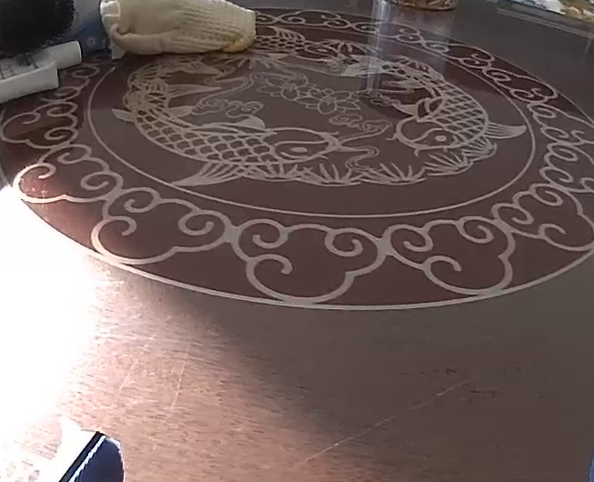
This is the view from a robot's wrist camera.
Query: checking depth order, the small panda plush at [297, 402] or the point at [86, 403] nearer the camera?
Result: I'd need a view that shows the small panda plush, and this one doesn't.
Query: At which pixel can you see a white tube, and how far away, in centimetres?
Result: [3, 84], 28.4 cm
